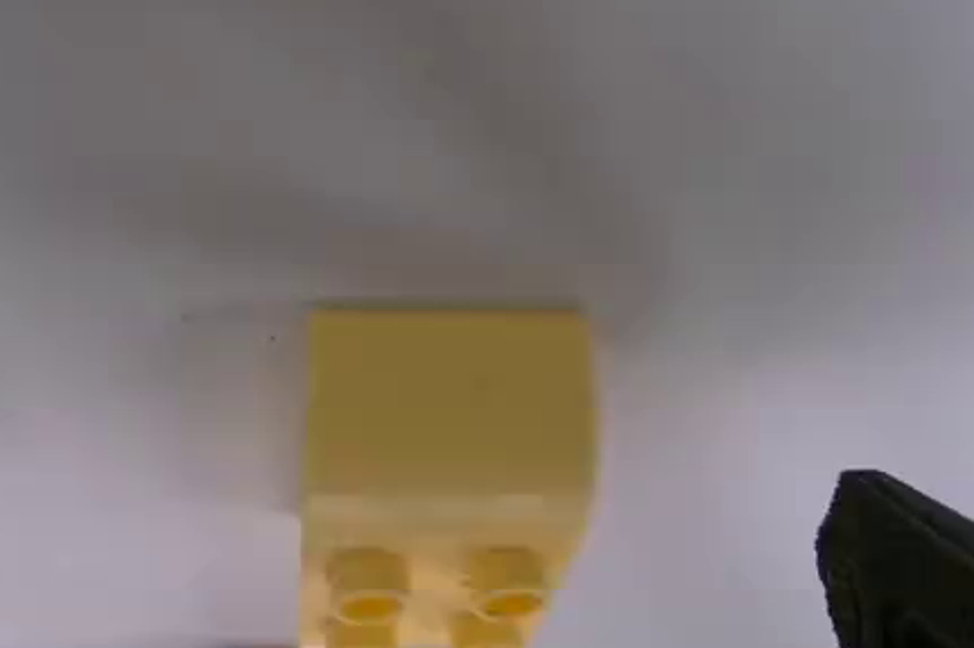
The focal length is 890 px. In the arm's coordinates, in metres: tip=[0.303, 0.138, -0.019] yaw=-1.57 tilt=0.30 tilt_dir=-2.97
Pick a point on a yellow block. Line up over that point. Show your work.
Yellow block: pixel (450, 416)
Spot straight below the gripper: (406, 519)
Gap right in the image ≈ 0.005 m
Gap up in the image ≈ 0.007 m
Image right, in the arm's axes = (cos(yaw), sin(yaw)) = (cos(-1.57), sin(-1.57)) = (0.001, -1.000)
Image up, in the arm's axes = (-sin(yaw), cos(yaw)) = (1.000, 0.001)
Move = gap right · image right + gap up · image up = 0.005 · (0.001, -1.000) + 0.007 · (1.000, 0.001) = (0.007, -0.005) m
New position = tip + move = (0.303, 0.138) + (0.007, -0.005) = (0.310, 0.133) m
Length of the move = √(0.007² + (-0.005)²) = 0.009 m
Lined up to begin with (within 0.02 m)? 0.009 < 0.02, so yes
